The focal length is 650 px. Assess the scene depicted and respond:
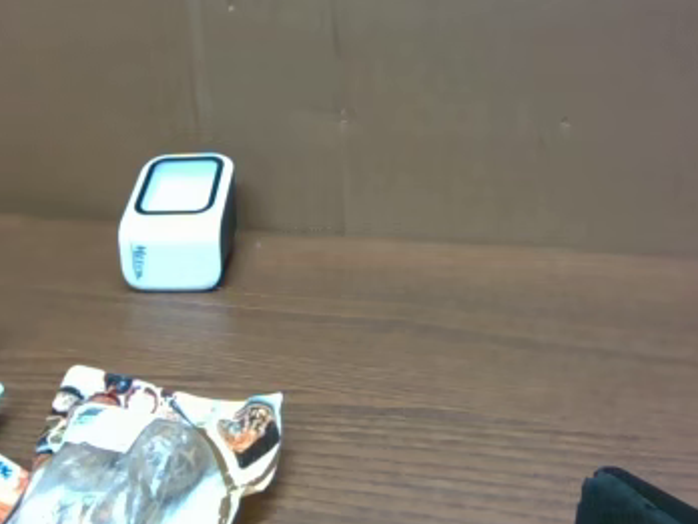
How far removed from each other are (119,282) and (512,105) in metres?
0.38

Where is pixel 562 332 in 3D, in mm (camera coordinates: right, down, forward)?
(151, 50, 489)

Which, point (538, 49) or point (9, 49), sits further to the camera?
point (9, 49)

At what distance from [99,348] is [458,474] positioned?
27.8 centimetres

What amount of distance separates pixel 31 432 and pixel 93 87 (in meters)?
0.41

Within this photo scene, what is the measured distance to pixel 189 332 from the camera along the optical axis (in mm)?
496

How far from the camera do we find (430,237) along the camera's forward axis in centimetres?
64.5

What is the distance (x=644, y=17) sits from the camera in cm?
52.4

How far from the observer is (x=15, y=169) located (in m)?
0.74

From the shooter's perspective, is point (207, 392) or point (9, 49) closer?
point (207, 392)

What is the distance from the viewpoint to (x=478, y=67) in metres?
0.57

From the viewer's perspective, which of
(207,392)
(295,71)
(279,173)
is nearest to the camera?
(207,392)

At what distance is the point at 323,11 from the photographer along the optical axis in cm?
57.4

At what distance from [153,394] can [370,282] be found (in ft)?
0.79

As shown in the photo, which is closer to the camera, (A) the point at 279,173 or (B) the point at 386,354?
(B) the point at 386,354

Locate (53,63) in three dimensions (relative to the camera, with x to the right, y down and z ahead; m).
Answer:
(-0.318, -0.214, 0.664)

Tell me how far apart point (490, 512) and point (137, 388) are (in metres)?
0.21

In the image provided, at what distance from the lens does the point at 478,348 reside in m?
0.47

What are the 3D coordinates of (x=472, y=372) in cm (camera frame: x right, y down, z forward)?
(8.0, 7.3, 44.3)

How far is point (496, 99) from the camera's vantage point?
0.57 m

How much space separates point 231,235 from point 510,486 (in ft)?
1.19

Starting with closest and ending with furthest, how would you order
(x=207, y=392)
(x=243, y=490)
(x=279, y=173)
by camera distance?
(x=243, y=490), (x=207, y=392), (x=279, y=173)

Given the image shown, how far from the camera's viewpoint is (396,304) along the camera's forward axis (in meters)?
0.53
